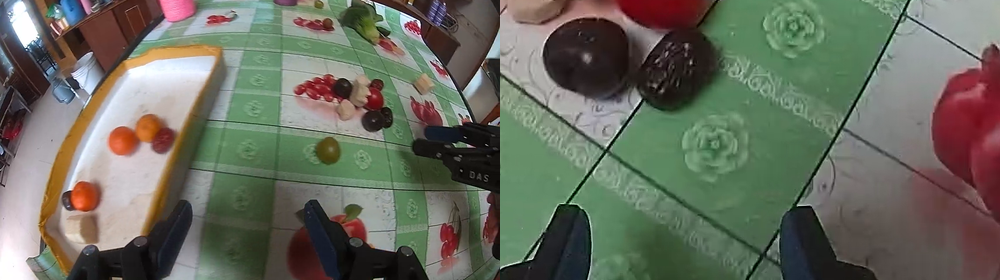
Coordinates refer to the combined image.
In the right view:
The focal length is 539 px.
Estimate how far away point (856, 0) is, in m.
0.181
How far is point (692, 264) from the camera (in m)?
0.150
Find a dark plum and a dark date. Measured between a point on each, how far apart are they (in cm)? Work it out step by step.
Dark plum: at (588, 57), depth ≈ 16.0 cm
Dark date: at (677, 67), depth ≈ 16.0 cm
Offset in the image plane ≈ 2.7 cm
Depth offset = 16.0 - 16.0 = 0.0 cm
Distance = √(offset in the image plane² + depth offset²) = √(2.7² + 0.0²) = 2.7 cm
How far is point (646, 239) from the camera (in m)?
0.154
